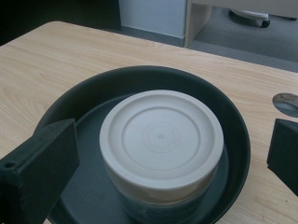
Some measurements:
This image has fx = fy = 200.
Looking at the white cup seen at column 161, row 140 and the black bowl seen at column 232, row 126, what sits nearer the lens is the white cup.
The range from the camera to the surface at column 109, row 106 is 10.7 in.
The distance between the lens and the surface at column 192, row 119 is 5.5 in.
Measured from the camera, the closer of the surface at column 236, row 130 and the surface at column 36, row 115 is the surface at column 236, row 130.
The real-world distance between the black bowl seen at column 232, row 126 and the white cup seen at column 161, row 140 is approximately 4.1 in.
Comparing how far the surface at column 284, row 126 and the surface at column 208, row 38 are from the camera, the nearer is the surface at column 284, row 126.
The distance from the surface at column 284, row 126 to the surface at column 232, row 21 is 81.3 in.
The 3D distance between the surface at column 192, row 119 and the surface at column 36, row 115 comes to 9.4 in.
